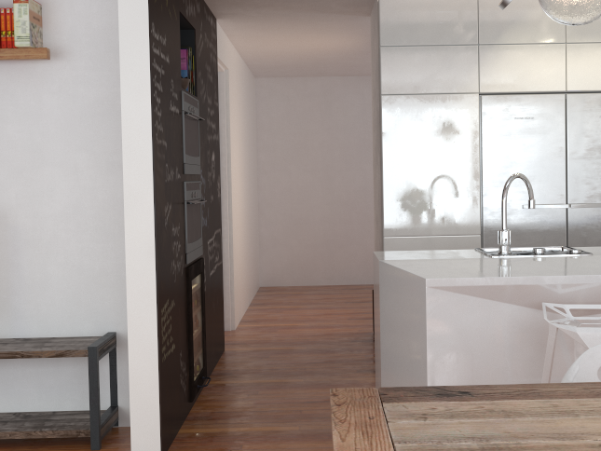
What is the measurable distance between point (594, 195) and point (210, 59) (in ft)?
9.11

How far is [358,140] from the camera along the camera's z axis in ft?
32.4

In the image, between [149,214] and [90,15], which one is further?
[90,15]

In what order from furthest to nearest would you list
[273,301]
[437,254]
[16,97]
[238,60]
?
[273,301], [238,60], [16,97], [437,254]

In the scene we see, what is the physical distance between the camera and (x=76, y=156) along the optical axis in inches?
172

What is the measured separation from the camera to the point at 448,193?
17.4ft

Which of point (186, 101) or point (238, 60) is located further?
point (238, 60)

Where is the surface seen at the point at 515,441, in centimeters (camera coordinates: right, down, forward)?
(46, 46, 174)

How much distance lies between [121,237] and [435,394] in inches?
104

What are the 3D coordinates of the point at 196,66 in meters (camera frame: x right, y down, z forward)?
(-0.65, -0.99, 5.17)

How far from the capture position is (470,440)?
1.76 m

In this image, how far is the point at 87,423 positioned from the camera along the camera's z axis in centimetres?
421

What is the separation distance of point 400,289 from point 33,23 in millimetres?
2275

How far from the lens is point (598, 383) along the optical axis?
7.18ft

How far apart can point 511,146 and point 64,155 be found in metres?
2.75

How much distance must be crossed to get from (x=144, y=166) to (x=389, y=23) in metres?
2.17

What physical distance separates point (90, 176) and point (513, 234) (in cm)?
267

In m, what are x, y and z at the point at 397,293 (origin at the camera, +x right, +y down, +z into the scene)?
(0.44, 0.30, 3.71)

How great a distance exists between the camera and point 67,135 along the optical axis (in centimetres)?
437

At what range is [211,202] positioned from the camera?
225 inches

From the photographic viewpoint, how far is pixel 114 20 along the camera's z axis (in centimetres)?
433

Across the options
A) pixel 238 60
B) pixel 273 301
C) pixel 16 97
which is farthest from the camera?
pixel 273 301

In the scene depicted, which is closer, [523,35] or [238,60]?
[523,35]
